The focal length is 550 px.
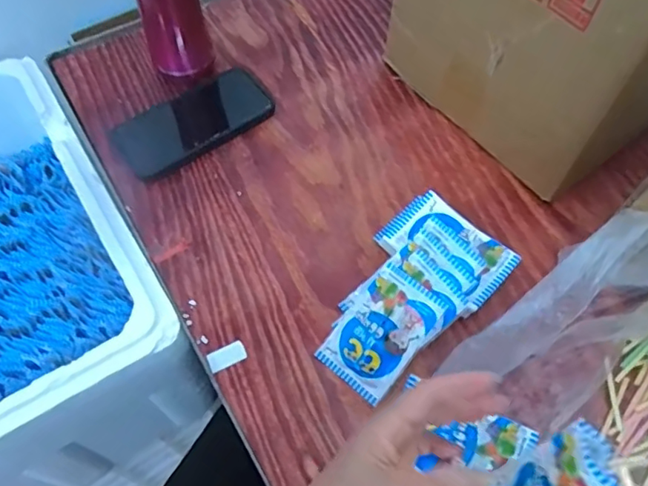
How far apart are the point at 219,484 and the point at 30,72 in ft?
1.698

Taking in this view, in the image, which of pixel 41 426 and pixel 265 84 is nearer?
pixel 41 426

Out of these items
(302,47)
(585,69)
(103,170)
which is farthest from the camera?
(302,47)

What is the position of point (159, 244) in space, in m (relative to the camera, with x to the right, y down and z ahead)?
(-0.159, 0.001, 0.535)

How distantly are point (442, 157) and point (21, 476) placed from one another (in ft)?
1.670

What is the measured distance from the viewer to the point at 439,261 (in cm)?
47.5

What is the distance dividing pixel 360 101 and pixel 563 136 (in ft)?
0.743

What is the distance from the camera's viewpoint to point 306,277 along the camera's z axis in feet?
1.704

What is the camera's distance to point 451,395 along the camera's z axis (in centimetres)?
34.6

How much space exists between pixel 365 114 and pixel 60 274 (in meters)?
0.391

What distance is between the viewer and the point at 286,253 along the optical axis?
20.93 inches

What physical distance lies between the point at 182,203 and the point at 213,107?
0.142 m

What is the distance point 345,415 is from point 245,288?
0.482 ft

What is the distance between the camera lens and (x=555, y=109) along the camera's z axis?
18.78 inches

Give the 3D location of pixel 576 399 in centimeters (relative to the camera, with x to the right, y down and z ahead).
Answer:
(20.4, 12.6, 44.5)

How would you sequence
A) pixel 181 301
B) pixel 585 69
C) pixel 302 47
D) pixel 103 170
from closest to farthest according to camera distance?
pixel 585 69, pixel 181 301, pixel 103 170, pixel 302 47

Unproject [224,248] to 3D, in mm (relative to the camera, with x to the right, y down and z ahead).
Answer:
(-96, 5, 534)

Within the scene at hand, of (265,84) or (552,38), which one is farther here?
(265,84)

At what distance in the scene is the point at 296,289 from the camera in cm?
51.4

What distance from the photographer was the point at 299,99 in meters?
0.625

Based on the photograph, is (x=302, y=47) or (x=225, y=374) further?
(x=302, y=47)

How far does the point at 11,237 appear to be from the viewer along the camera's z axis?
0.662m

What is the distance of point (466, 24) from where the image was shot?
496 mm
